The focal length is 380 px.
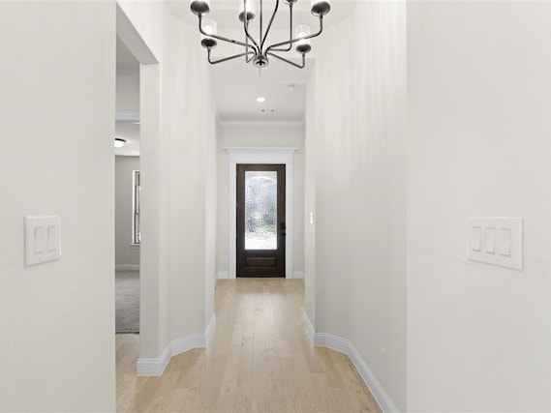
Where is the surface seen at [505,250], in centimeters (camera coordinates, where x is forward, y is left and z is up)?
(90, -54, -10)

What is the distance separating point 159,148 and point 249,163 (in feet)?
12.9

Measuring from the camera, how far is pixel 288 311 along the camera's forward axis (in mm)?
4398

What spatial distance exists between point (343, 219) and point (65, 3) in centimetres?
240

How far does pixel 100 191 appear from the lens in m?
1.39

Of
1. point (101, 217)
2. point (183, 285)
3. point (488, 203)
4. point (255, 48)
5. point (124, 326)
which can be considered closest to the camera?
point (488, 203)

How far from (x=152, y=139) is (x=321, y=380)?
207 centimetres

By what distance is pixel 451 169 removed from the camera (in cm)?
111

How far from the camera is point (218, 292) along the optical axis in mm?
5366

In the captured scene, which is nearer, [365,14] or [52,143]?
[52,143]

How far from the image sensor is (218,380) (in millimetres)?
2584

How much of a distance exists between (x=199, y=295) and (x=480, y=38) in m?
2.77

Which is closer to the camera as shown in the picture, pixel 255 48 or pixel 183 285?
pixel 255 48

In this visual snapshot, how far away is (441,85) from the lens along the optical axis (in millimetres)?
1166

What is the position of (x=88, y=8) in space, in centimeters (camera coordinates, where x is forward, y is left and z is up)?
(129, 65, 69)

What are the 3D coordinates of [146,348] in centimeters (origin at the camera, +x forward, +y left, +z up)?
(268, 93, -103)

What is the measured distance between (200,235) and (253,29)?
1856mm

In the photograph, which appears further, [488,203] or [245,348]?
[245,348]

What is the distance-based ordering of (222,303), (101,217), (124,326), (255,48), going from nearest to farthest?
(101,217), (255,48), (124,326), (222,303)

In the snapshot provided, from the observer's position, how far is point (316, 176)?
3306mm

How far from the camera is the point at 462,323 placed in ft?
3.47

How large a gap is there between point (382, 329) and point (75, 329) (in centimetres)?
173

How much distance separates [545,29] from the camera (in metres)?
0.79
